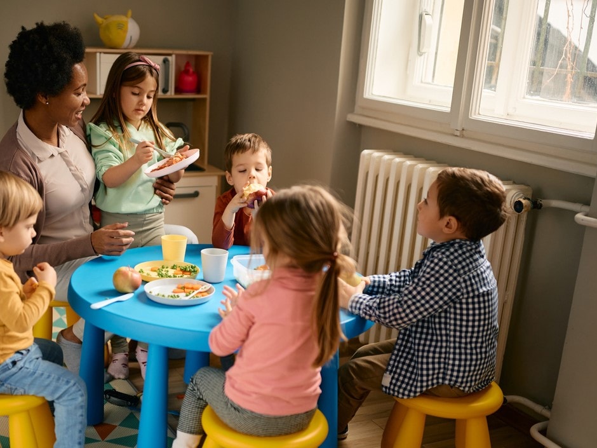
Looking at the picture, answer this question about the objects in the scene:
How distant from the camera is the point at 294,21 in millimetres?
3376

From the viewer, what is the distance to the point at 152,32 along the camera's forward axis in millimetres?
3770

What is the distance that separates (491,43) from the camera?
2590 mm

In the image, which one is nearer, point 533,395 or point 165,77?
point 533,395

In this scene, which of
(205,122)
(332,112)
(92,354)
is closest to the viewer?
(92,354)

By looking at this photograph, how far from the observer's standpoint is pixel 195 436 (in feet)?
5.67

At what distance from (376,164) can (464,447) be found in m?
1.24

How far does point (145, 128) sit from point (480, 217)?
132 centimetres

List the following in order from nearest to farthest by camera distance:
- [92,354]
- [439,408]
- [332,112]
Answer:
1. [439,408]
2. [92,354]
3. [332,112]

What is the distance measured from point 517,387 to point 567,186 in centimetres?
76

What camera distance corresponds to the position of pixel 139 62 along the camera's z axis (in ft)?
7.87

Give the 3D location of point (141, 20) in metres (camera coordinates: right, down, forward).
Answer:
(-0.87, -1.13, 3.72)

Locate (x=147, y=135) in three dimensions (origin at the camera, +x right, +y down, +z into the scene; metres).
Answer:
(-0.56, -0.33, 2.52)

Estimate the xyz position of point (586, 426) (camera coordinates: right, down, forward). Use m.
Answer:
(0.86, 0.60, 2.06)

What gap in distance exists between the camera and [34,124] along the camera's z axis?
2.22 m

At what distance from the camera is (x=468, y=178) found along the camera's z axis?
1837 mm

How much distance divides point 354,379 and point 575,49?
1.37 metres

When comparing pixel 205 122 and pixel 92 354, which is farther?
pixel 205 122

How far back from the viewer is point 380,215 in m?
2.82

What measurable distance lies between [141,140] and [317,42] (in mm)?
1116

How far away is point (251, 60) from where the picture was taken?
3810mm

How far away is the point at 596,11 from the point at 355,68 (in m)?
1.07

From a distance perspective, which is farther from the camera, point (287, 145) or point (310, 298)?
point (287, 145)
